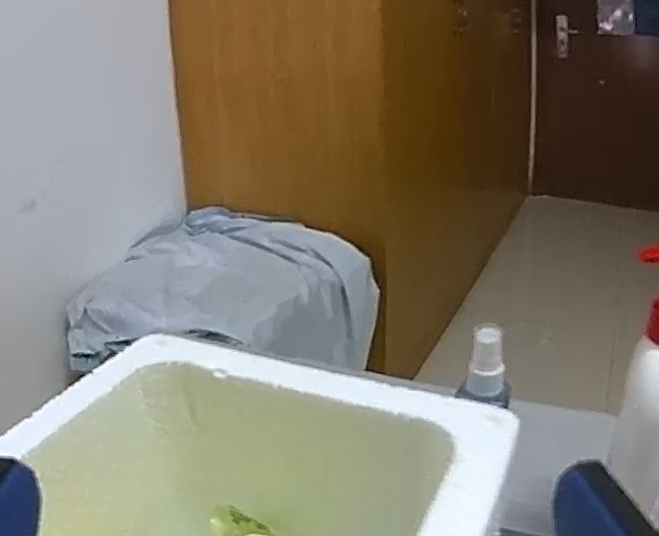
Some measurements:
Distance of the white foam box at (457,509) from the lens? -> 7.1 inches.
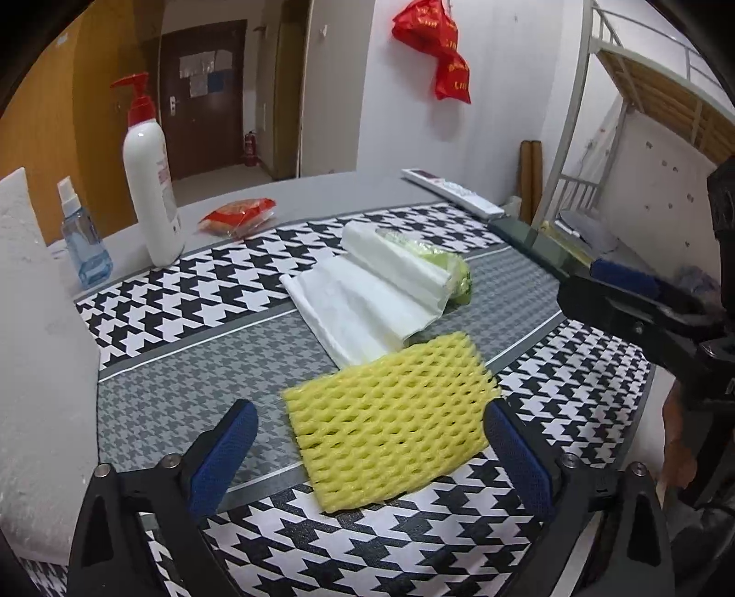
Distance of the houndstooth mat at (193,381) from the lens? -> 5.9 inches.
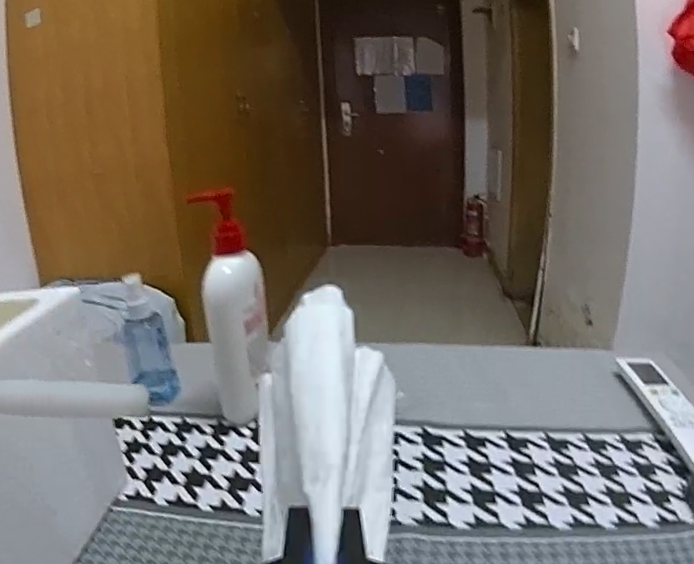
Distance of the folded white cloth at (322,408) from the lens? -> 4.9 inches.
